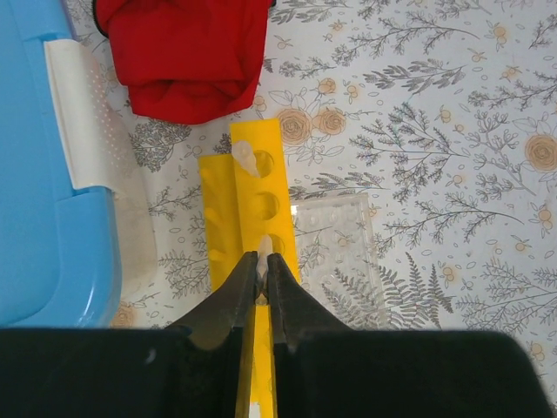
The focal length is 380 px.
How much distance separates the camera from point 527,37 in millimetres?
412

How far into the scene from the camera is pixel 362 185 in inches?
14.90

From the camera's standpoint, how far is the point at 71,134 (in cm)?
18.3

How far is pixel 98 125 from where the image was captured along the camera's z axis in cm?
19.2

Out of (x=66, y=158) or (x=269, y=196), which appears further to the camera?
(x=269, y=196)

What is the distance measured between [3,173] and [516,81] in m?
0.465

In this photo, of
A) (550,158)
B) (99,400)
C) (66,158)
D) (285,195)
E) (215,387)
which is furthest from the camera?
(550,158)

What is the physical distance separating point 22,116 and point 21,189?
0.125 ft

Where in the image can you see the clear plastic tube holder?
[332, 239]

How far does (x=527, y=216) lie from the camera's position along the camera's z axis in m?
0.380

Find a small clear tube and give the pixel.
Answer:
(265, 246)

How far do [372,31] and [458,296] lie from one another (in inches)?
11.34

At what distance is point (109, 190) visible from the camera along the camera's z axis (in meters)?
0.188

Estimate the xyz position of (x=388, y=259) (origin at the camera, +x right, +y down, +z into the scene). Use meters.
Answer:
(0.107, 0.049, 0.367)

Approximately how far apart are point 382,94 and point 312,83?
0.242 feet

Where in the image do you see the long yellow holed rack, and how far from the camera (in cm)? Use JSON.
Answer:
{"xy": [222, 219], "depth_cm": 34.1}

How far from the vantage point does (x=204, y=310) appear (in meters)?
0.088

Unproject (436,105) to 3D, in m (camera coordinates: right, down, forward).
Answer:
(0.165, -0.108, 0.394)

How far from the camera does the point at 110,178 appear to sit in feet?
0.618

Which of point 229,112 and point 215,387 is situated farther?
point 229,112
